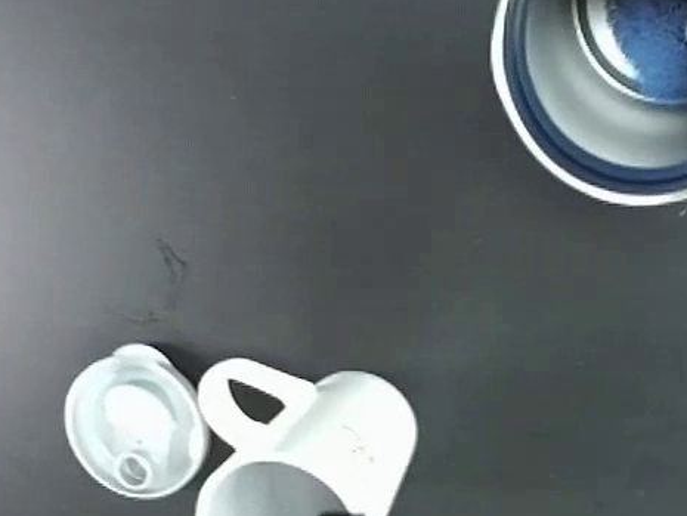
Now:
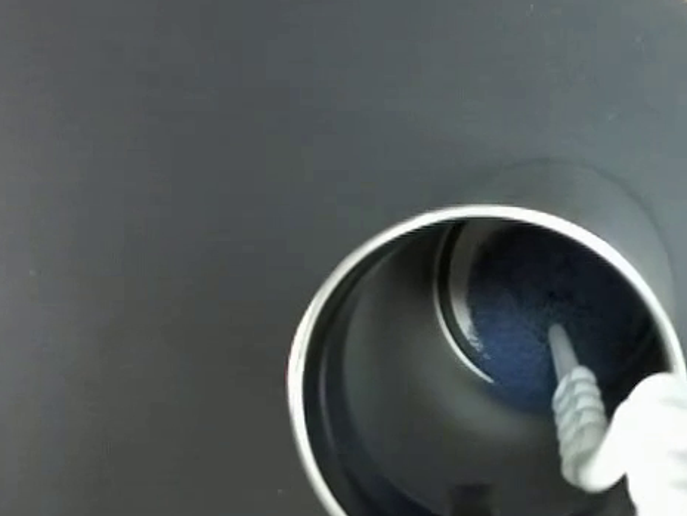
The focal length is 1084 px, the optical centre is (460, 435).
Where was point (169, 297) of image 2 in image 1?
[349, 92]
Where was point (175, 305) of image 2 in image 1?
[355, 97]
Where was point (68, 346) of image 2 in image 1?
[275, 155]
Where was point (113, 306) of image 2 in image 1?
[305, 111]
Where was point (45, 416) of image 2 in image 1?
[268, 220]
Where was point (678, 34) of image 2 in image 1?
out of view
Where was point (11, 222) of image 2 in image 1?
[207, 57]
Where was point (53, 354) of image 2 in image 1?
[265, 164]
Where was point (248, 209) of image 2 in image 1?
out of view
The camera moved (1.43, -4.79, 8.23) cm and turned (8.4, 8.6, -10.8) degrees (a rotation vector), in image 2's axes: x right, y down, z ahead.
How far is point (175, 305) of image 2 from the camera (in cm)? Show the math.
Same point in image 1: (355, 97)
Lens distortion: small
Corrected for the turn = (355, 97) rotated by (-8.4, -8.6, 10.8) degrees = (245, 230)
Shift in y = 230 - 305 = -75 px
Pixels from centre = 230 - 435 = -205 px
Depth = (focal length * move down - pixels from centre * move ahead) / shift = (1084 * (-4.79) - (-205) * 8.23) / (-75) = (-5192.36 - (-1687.15)) / (-75) = -3505.21 / (-75) = 46.7 cm
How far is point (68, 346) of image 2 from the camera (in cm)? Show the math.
Same point in image 1: (275, 155)
Lens distortion: small
Corrected for the turn = (275, 155) rotated by (-8.4, -8.6, 10.8) degrees = (153, 267)
Shift in x = 153 - 68 = 85 px
Pixels from centre = 153 - 460 = -307 px
Depth = (focal length * move right - pixels from centre * move ahead) / shift = (1084 * 1.43 - (-307) * 8.23) / 85 = (1550.12 - (-2526.61)) / 85 = 4076.73 / 85 = 48.0 cm
